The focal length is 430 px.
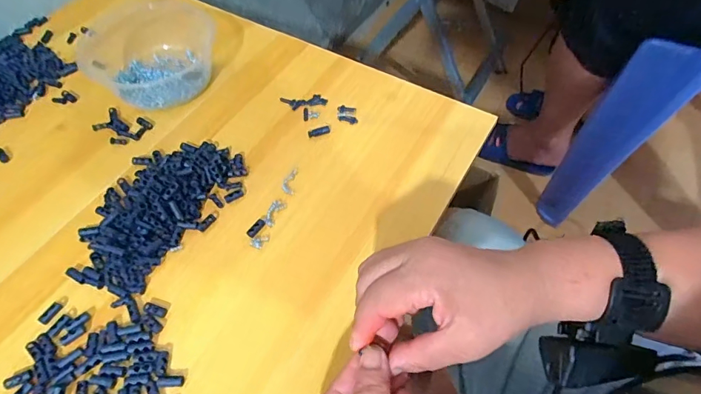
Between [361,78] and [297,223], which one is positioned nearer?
[297,223]

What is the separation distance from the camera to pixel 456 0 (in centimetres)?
109.7

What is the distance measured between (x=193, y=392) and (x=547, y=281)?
0.849ft

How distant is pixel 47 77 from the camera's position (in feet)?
1.617

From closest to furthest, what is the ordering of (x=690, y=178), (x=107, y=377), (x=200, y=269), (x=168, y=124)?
1. (x=107, y=377)
2. (x=200, y=269)
3. (x=168, y=124)
4. (x=690, y=178)

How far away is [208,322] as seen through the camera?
13.81 inches

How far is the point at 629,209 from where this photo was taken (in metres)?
0.897

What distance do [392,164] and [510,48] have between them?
35.09 inches

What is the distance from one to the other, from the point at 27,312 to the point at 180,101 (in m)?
0.243

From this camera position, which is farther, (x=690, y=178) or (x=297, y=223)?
(x=690, y=178)

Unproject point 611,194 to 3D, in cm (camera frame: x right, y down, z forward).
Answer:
(54.4, -0.5, 90.4)

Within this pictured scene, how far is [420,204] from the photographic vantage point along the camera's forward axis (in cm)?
40.8

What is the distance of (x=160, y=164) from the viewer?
1.388ft

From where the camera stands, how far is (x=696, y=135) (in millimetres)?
1010

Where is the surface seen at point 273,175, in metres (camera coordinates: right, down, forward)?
(-0.076, -0.021, 0.425)

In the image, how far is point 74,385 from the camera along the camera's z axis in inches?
12.48

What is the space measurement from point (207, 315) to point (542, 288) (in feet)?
0.832

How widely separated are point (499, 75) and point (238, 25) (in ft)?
2.737

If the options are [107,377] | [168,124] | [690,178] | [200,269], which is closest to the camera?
[107,377]

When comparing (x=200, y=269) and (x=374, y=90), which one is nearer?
(x=200, y=269)

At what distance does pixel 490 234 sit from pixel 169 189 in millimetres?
319

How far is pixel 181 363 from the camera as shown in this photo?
0.331 metres

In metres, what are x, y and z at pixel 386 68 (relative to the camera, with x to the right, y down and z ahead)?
(0.107, -0.382, 1.291)
